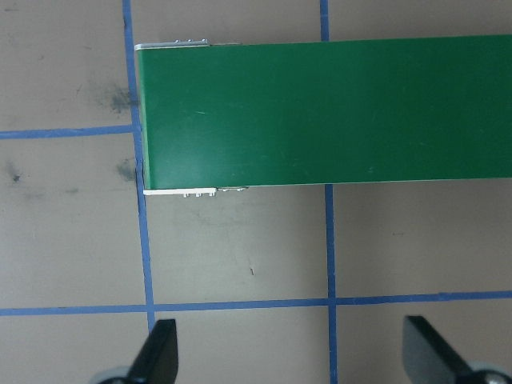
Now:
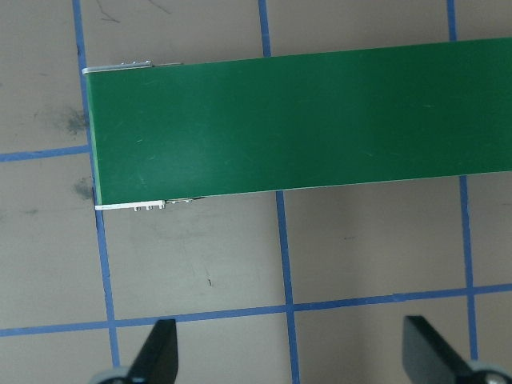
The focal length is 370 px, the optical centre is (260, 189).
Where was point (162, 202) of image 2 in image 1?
[213, 190]
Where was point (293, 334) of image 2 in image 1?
[333, 328]
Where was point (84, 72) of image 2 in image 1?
[136, 48]
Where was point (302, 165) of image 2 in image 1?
[362, 158]
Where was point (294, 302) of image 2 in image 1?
[337, 295]
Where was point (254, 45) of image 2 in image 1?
[311, 26]
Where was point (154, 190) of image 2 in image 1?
[204, 176]
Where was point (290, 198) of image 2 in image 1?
[340, 190]
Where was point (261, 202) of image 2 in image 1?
[309, 194]
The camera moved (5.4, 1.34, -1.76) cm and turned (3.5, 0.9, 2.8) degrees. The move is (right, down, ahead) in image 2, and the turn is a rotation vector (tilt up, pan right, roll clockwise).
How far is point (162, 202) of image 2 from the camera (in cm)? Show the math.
In image 1: (213, 190)
Lens distortion: small
With the camera's turn undone = (213, 190) rotated by (-3.5, -0.9, -2.8) degrees = (208, 215)
Disparity in x = 208 - 162 = 46 px
Pixels from centre = 208 - 260 = -52 px
Depth = (focal length * move right - pixels from centre * move ahead) / disparity = (370 * 5.4 - (-52) * (-1.76)) / 46 = (1998 - 91.52) / 46 = 1906.48 / 46 = 41.4 cm
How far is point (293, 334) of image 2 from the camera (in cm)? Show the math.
In image 1: (333, 328)
Lens distortion: small
With the camera's turn undone = (333, 328) rotated by (-3.5, -0.9, -2.8) degrees = (336, 350)
Disparity in x = 336 - 293 = 43 px
Pixels from centre = 336 - 260 = 76 px
Depth = (focal length * move right - pixels from centre * move ahead) / disparity = (370 * 5.4 - 76 * (-1.76)) / 43 = (1998 - (-133.76)) / 43 = 2131.76 / 43 = 49.6 cm
